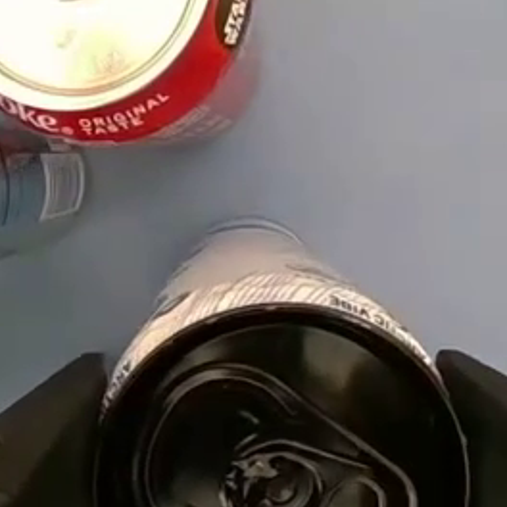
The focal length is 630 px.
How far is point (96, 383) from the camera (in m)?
0.090
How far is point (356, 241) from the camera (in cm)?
22.4
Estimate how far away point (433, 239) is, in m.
0.221
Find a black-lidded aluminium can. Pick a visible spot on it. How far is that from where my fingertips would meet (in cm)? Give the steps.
Where the fingertips would meet: pixel (269, 382), depth ~ 10.9 cm
Black-lidded aluminium can: pixel (283, 475), depth ~ 8.7 cm
Ahead = object depth - fingertip depth = 8.7 - 10.9 = -2.2 cm
Right of the fingertips ~ 0.0 cm
Down from the fingertips ~ 0.9 cm
Total distance = sqrt(ahead**2 + right**2 + down**2) = sqrt((-2.2)**2 + 0.0**2 + 0.9**2) = 2.4 cm
